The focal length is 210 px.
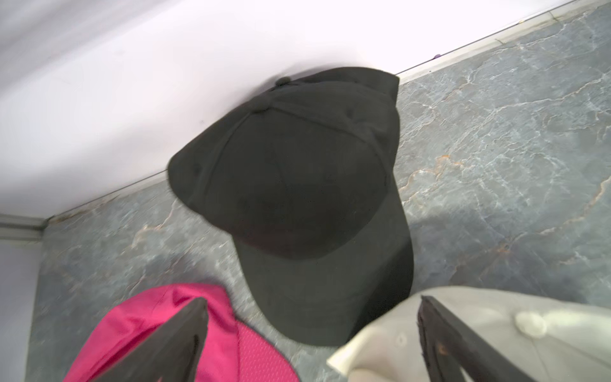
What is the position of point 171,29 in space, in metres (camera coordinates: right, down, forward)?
(-0.126, -0.137, 0.198)

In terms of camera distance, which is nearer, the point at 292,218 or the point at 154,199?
the point at 292,218

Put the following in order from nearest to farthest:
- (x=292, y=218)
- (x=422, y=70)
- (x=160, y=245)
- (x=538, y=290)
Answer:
(x=292, y=218), (x=538, y=290), (x=422, y=70), (x=160, y=245)

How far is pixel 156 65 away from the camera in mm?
220

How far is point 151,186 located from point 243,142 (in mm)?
276

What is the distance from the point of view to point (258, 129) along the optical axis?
0.501 feet

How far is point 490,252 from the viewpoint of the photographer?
0.209 meters

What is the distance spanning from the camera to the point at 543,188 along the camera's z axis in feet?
0.695

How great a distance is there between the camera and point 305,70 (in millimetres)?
264

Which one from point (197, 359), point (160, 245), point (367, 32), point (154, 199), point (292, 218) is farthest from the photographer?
point (154, 199)

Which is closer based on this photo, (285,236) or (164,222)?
(285,236)

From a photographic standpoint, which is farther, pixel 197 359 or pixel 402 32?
pixel 402 32

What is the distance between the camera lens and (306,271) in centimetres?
21.5

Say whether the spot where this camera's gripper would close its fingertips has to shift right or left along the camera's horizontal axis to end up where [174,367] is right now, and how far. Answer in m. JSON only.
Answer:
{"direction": "left", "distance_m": 0.048}

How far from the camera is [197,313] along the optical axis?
0.088m

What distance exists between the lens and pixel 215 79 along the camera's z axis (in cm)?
24.7

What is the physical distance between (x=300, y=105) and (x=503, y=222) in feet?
0.738

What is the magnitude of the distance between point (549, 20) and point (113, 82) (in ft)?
1.629

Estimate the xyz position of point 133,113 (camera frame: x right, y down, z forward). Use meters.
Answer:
(-0.212, -0.085, 0.260)

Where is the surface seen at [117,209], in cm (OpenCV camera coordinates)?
(-30.7, 3.2, 34.5)

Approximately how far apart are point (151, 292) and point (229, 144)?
0.212 metres

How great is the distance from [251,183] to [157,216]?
0.256m

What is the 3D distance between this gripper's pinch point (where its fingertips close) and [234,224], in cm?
9.1

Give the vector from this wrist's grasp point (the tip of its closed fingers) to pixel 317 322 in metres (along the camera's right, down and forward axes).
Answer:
(0.009, 0.073, 0.114)

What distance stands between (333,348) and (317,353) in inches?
0.75

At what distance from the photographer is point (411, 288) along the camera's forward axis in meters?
0.219

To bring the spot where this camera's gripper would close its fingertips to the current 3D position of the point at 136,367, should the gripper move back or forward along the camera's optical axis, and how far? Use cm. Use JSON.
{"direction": "back", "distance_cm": 3.5}
